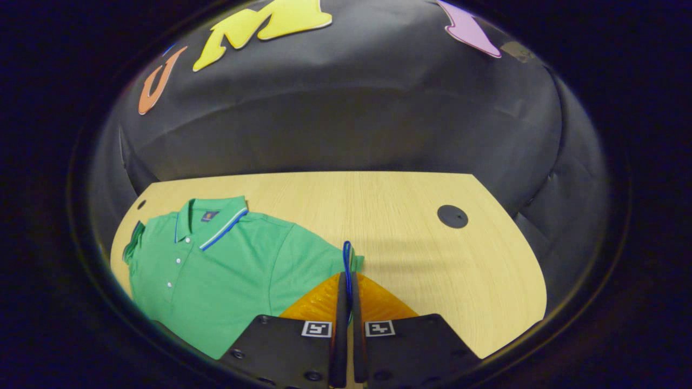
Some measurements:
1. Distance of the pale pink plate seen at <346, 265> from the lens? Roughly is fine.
I can't spot any pale pink plate.
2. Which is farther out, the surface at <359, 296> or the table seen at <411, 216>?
It's the table seen at <411, 216>.
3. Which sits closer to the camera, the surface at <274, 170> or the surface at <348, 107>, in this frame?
The surface at <348, 107>, I think.
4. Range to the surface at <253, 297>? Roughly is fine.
Somewhere near 136 millimeters.
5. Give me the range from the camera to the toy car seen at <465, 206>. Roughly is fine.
There isn't a toy car in this view.
